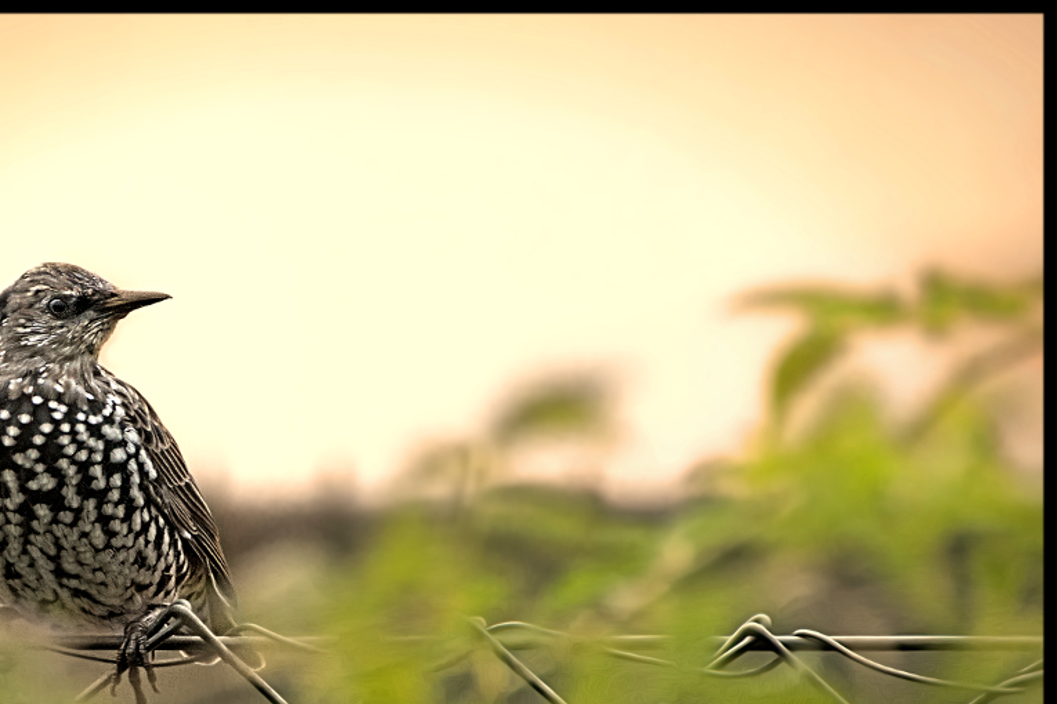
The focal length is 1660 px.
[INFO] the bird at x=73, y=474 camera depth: 0.53 metres
